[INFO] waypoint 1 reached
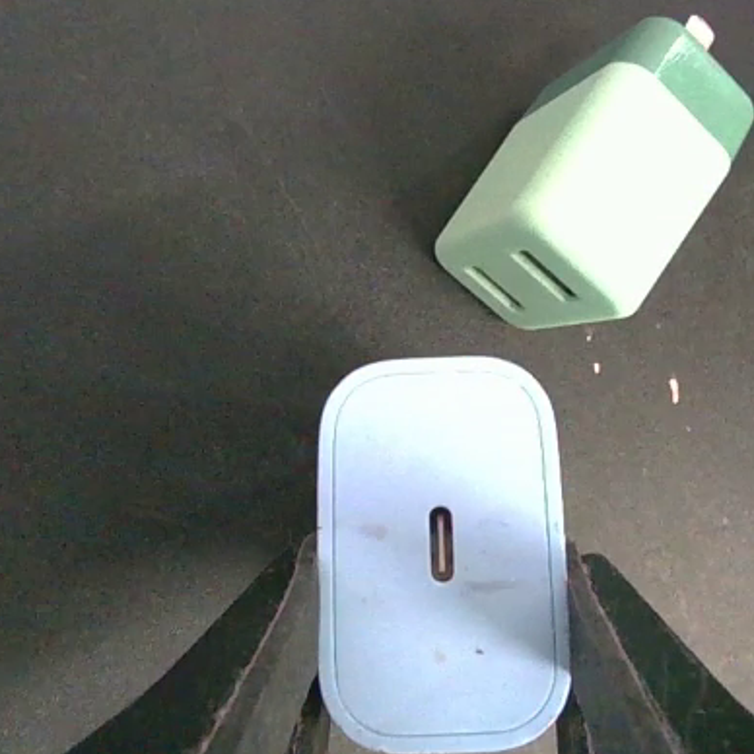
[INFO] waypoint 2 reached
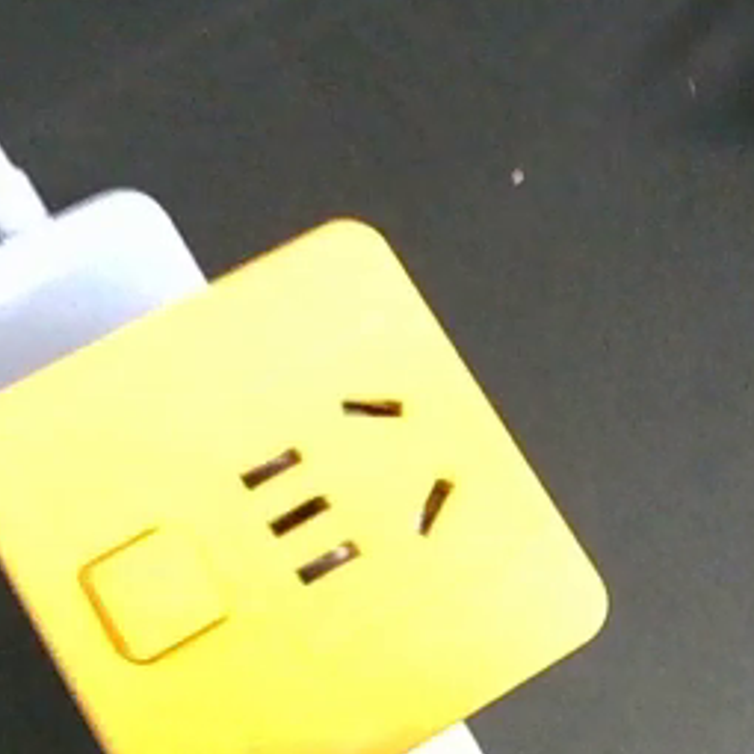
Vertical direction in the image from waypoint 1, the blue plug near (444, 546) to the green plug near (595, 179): up.
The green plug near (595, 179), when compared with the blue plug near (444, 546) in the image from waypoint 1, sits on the right.
